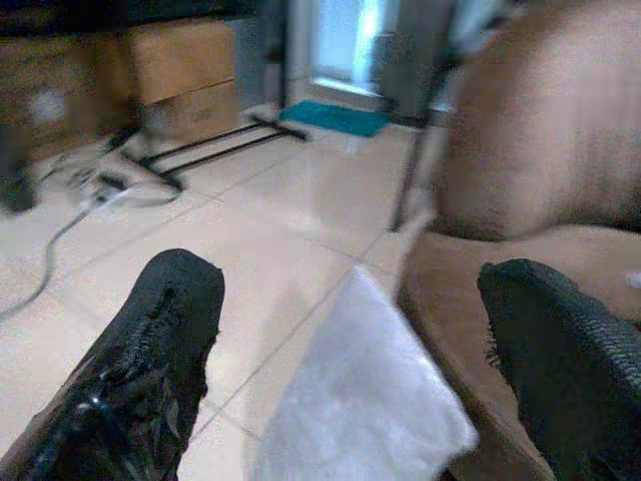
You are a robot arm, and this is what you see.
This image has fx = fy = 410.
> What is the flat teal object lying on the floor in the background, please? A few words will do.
A floor mat
> please estimate depth for the brown sofa @ x=531, y=150
Tell me briefly.
0.536 m or so.
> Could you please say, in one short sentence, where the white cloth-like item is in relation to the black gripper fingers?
The white cloth-like item is between the black gripper fingers.
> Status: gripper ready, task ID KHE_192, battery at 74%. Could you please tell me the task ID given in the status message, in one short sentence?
The task ID is KHE_192.
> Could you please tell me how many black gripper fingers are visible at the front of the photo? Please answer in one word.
Two
> Depth estimate for the spot at pixel x=595, y=148, please. Tell me briefly.
Around 0.602 m.
> So how much further back is the spot at pixel x=600, y=28 than the spot @ x=366, y=402, then? Tell me briefly.
0.125 m farther.
